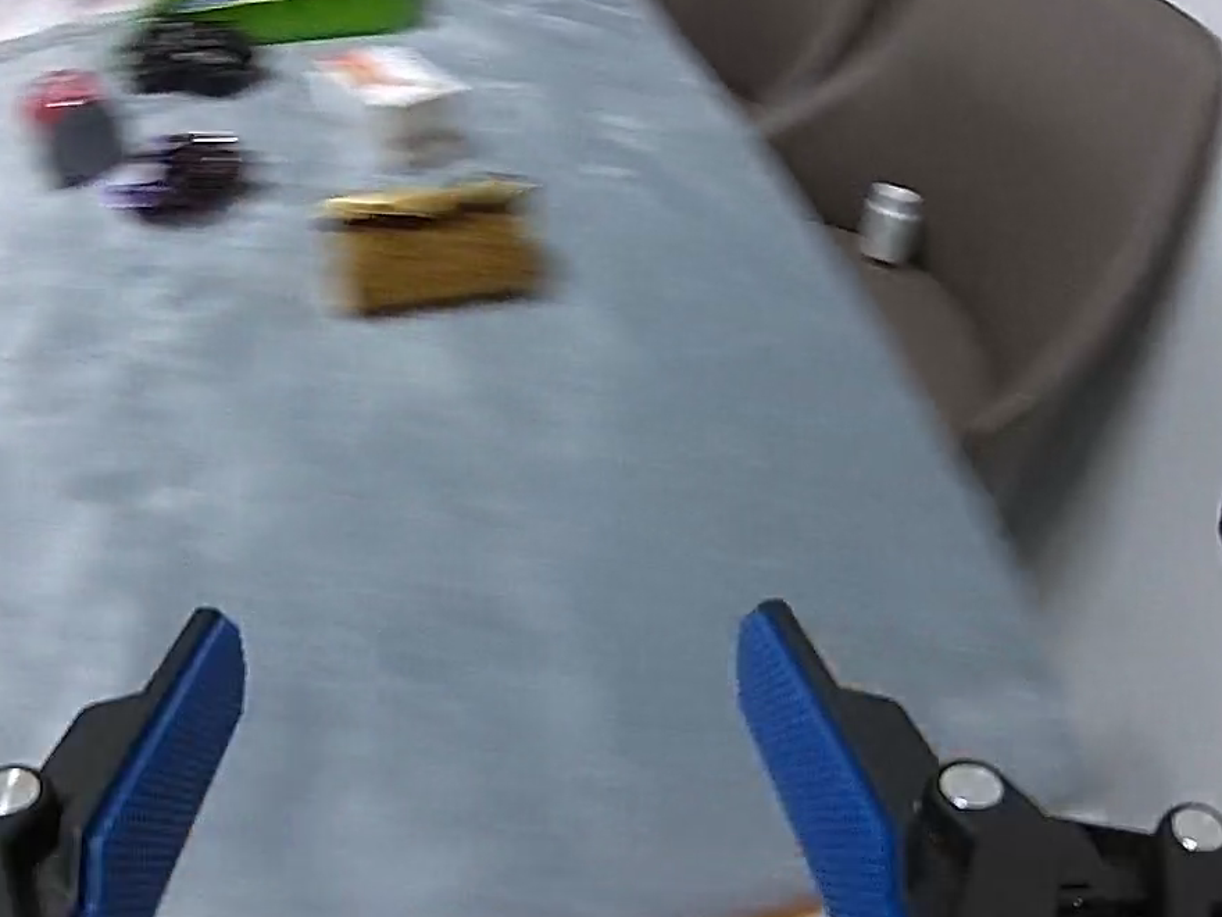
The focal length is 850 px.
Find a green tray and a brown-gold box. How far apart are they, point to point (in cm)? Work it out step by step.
Green tray: at (333, 9), depth ≈ 64.3 cm
Brown-gold box: at (436, 253), depth ≈ 39.9 cm
Offset in the image plane ≈ 27.4 cm
Depth offset = 64.3 - 39.9 = 24.4 cm
Total distance = √(offset in the image plane² + depth offset²) = √(27.4² + 24.4²) = 36.7 cm
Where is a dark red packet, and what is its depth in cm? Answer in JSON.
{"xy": [75, 128], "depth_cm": 49.2}
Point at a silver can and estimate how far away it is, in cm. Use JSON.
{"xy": [890, 225], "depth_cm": 87.0}
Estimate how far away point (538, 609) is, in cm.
29.3
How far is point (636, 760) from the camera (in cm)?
25.2
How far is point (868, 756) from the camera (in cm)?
7.9
